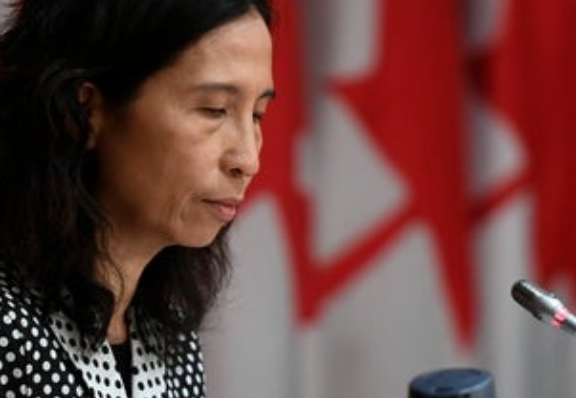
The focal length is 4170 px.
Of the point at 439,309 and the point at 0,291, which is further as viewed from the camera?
the point at 439,309

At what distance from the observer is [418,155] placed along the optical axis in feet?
26.8

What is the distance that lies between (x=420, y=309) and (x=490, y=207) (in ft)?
1.04

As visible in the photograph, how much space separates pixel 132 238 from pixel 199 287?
0.36 meters

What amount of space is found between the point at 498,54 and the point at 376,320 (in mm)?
636

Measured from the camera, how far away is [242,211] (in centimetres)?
739

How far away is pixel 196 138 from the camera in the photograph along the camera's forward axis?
468cm

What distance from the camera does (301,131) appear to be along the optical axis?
7.84 m

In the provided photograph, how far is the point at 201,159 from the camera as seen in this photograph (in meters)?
4.67

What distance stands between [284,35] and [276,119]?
0.16 metres

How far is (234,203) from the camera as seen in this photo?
4790 mm

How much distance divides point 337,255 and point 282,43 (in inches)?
26.1

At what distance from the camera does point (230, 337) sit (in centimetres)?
733

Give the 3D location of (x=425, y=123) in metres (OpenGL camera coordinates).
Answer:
(0.27, 0.15, -8.21)

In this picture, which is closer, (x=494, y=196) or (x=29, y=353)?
(x=29, y=353)

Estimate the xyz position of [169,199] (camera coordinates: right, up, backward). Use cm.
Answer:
(-13, 0, -470)

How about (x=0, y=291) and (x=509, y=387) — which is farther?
(x=509, y=387)

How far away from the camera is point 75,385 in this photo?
4395mm

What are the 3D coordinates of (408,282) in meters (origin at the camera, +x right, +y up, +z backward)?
(0.24, -0.16, -8.15)

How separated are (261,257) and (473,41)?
1210 mm

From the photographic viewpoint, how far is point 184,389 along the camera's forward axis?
4940 mm
